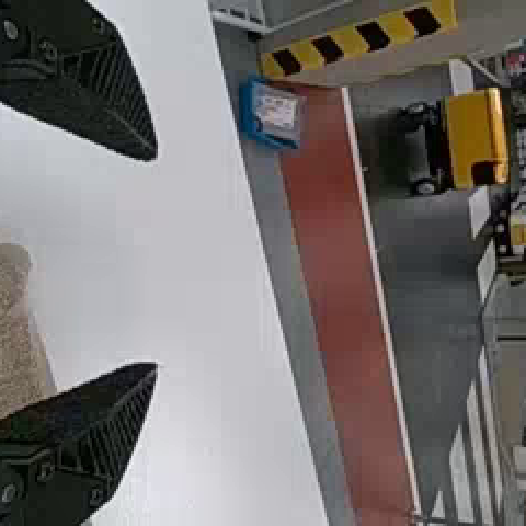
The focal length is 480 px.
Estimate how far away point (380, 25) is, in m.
1.730
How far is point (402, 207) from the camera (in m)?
3.665
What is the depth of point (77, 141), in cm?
29.8
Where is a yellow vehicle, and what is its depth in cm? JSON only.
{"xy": [463, 121], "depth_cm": 362.8}
